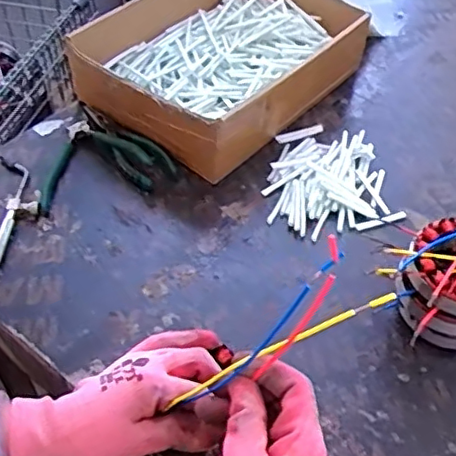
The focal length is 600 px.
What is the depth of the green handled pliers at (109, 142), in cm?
68.5
